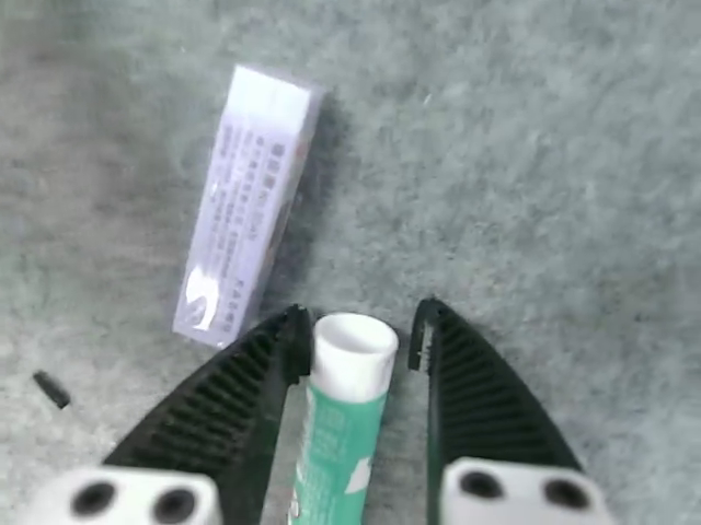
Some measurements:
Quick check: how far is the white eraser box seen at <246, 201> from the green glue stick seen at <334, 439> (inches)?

I get 2.3 in.

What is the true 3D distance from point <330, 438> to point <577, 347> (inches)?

About 2.4 in apart.

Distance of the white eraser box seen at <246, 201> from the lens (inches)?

Its depth is about 3.7 in.

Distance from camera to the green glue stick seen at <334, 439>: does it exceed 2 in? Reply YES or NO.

YES

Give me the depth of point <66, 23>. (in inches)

About 4.0 in.

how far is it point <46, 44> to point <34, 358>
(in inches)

Approximately 3.1 in.

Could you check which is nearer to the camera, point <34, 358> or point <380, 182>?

point <380, 182>

